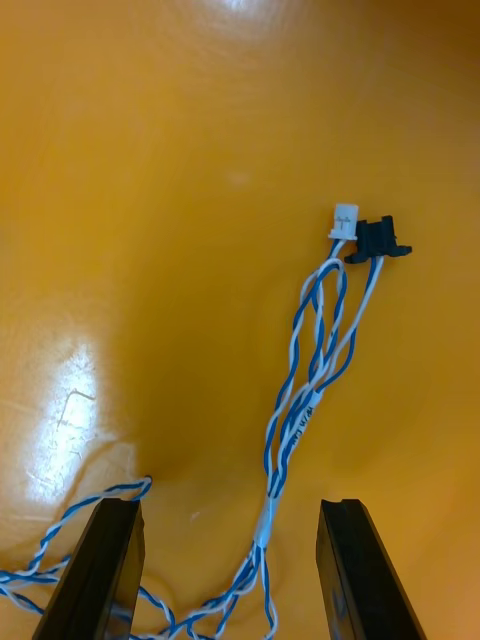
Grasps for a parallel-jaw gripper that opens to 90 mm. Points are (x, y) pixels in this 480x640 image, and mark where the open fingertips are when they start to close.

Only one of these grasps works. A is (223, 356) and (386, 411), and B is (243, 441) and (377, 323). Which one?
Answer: A

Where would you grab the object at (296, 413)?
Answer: [[263, 375], [348, 396]]

